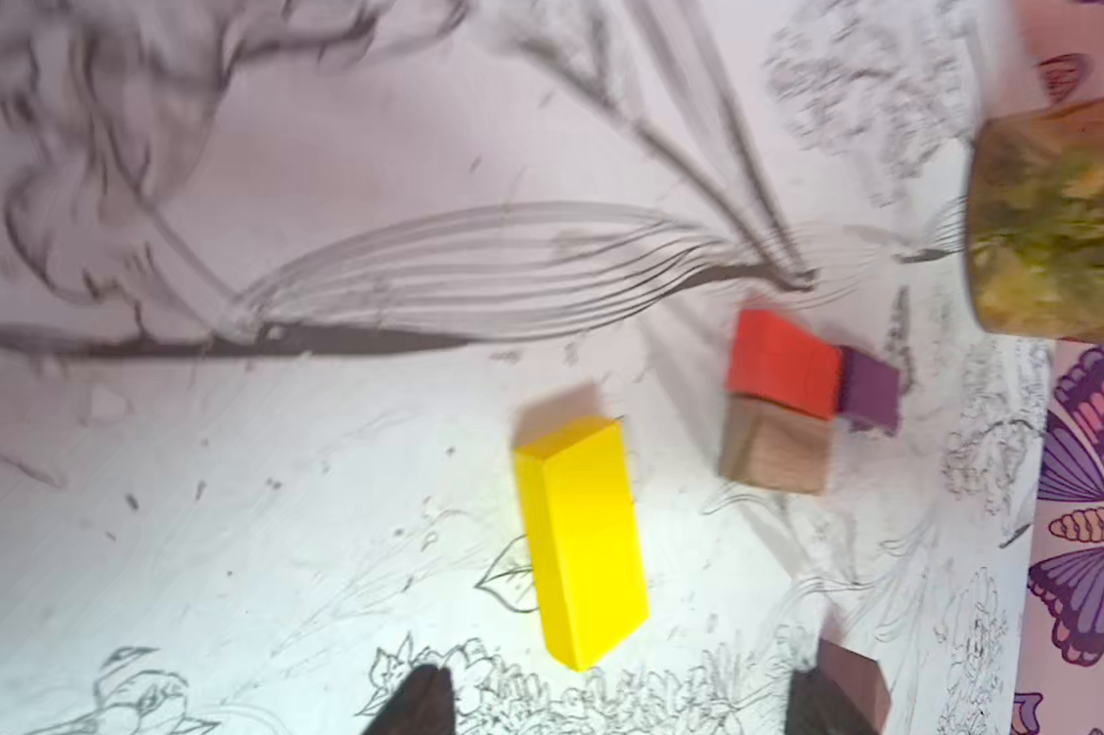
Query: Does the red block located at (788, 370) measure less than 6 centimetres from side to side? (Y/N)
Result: Y.
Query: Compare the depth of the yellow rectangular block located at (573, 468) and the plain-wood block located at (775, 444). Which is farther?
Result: plain-wood block
